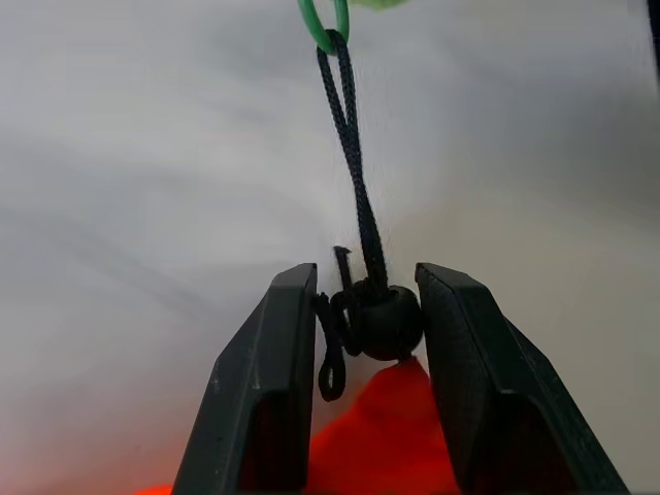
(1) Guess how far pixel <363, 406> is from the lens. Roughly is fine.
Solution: Roughly 0.10 m from the viewpoint.
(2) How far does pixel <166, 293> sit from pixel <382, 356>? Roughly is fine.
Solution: About 0.05 m apart.
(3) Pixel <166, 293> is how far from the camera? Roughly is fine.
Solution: I'd say 0.10 m.
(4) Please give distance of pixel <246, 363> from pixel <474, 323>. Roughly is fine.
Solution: I get 0.04 m.
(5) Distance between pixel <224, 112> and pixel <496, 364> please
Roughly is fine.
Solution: Approximately 0.11 m.
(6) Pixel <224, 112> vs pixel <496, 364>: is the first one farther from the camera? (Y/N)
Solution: Y.
